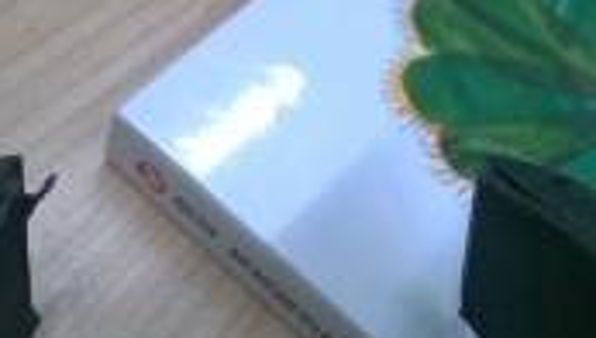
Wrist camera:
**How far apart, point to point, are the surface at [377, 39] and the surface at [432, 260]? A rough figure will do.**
Close to 42 millimetres.

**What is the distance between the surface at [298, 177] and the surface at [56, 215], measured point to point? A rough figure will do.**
The distance is about 40 millimetres.

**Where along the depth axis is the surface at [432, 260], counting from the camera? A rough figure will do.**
That's 120 millimetres.

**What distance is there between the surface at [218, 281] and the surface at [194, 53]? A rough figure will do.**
Somewhere around 38 millimetres.

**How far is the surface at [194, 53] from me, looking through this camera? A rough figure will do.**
Looks like 124 millimetres.

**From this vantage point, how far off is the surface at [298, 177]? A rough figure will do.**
It's roughly 119 millimetres from the lens.

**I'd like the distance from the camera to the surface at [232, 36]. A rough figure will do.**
It's roughly 128 millimetres from the lens.

